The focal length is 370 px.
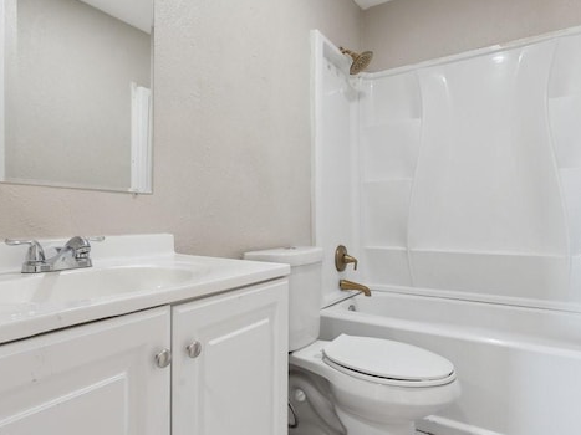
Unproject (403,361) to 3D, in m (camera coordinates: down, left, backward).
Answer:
(0.51, -0.40, -1.34)

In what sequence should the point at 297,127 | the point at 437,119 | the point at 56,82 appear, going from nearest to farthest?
the point at 56,82 < the point at 297,127 < the point at 437,119

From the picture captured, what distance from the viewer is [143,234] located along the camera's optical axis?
3.77 ft

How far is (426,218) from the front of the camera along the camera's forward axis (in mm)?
2437

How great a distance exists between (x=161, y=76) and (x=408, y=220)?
1806 millimetres

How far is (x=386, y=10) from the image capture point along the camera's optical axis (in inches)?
104

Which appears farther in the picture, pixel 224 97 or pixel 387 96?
pixel 387 96

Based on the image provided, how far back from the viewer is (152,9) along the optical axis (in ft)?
3.92

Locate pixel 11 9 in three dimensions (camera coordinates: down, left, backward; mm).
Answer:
(-517, 693, -895)

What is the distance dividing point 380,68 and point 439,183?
91 cm

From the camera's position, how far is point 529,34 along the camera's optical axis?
2.20m

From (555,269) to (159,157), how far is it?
6.88 feet

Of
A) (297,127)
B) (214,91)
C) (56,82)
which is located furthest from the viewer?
(297,127)

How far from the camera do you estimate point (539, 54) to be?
2.15 m

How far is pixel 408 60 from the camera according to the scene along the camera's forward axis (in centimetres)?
254

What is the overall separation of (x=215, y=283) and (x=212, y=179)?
732mm

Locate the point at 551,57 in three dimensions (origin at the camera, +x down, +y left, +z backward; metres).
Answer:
(-0.87, -1.41, -2.12)

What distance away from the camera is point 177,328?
663 millimetres

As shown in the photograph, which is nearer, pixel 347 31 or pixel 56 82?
pixel 56 82

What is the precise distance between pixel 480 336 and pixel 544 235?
84 cm

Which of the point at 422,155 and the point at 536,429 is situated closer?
the point at 536,429

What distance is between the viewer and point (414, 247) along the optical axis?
246 centimetres

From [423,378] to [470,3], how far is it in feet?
7.44
